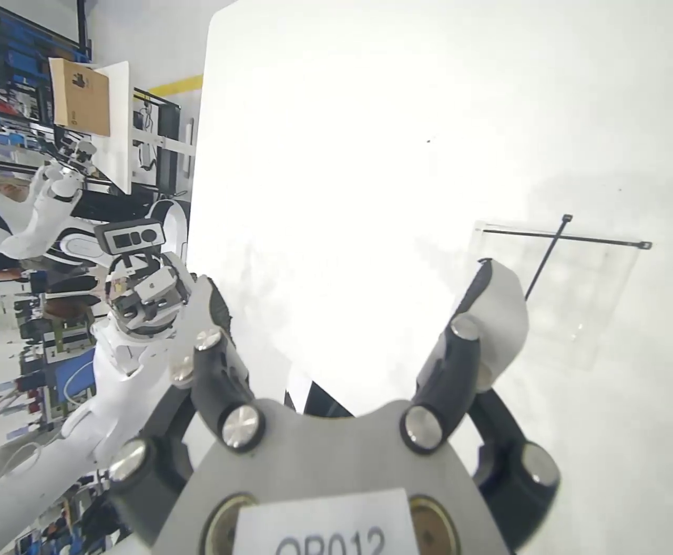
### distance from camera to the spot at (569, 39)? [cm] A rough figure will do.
around 19cm

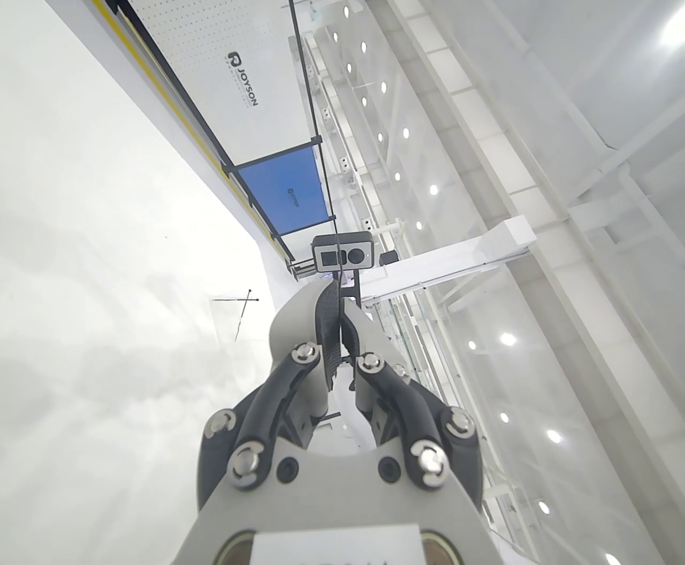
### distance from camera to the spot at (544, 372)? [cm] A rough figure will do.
around 341cm

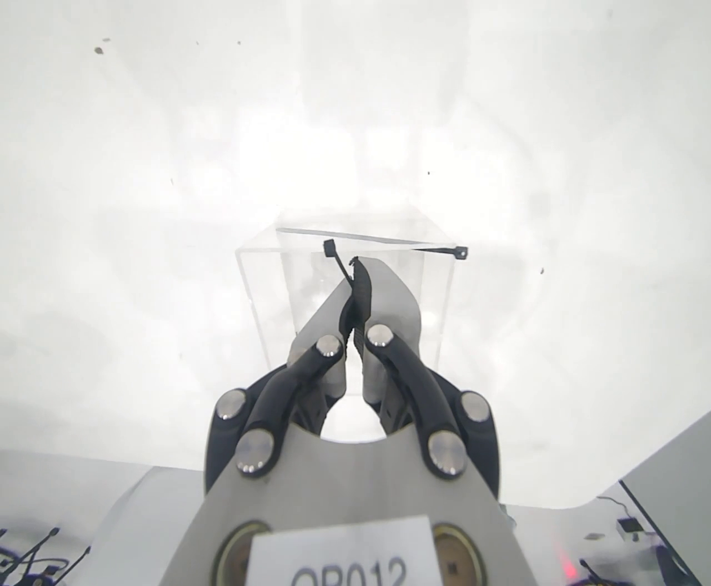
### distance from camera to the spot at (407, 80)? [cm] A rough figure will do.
around 11cm

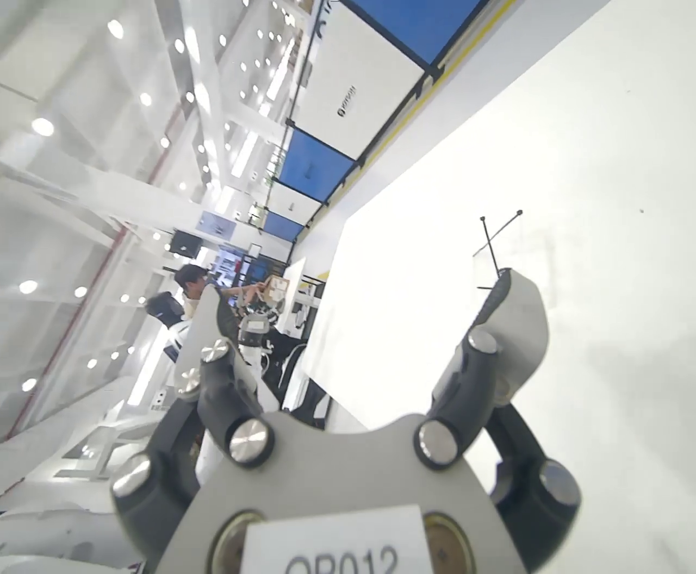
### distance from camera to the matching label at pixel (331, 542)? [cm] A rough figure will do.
around 5cm

